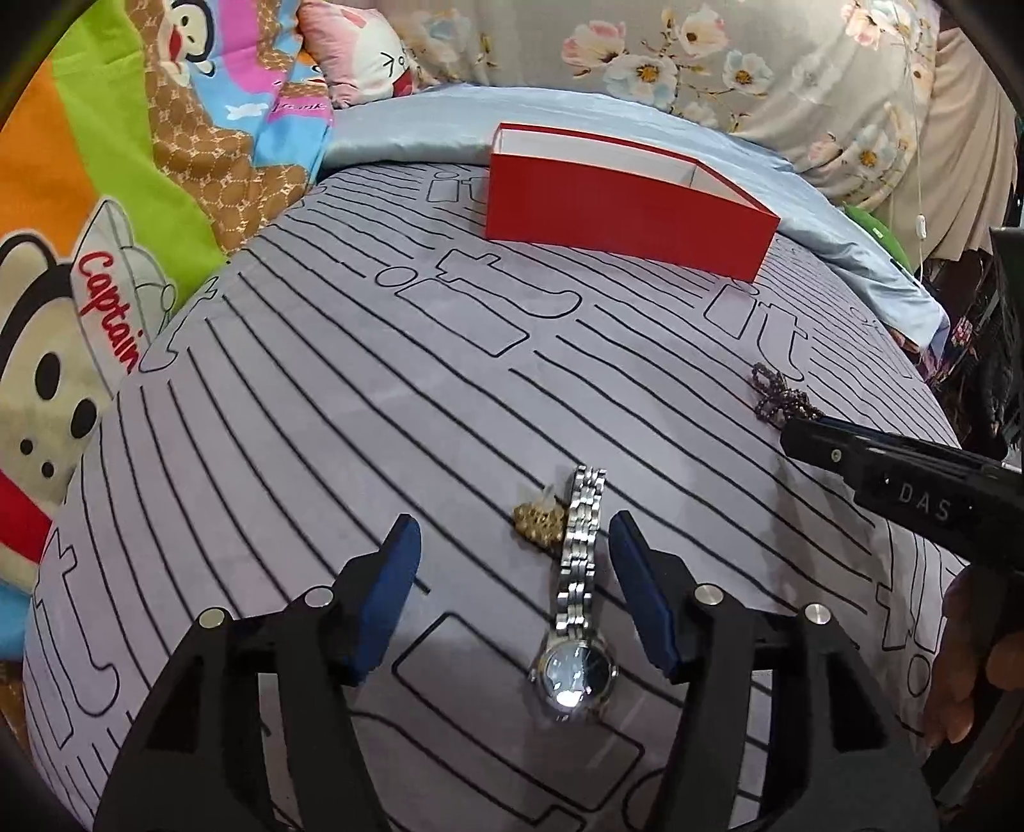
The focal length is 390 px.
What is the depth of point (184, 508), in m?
0.113
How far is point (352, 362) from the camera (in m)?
0.170
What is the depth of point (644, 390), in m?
0.178
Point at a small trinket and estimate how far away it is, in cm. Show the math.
Position in the image: (538, 521)
Edge pixels: (529, 502), (558, 547)
Size in pixels = √((558 − 529)² + (547 − 502)²) = 54 px
Actual size ≈ 1.8 cm
Depth = focal length × actual size ÷ size in pixels = 390 × 1.8 ÷ 54 = 13.0 cm
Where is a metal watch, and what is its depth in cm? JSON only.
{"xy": [574, 671], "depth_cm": 9.8}
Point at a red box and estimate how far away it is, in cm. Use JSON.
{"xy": [570, 189], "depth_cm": 22.9}
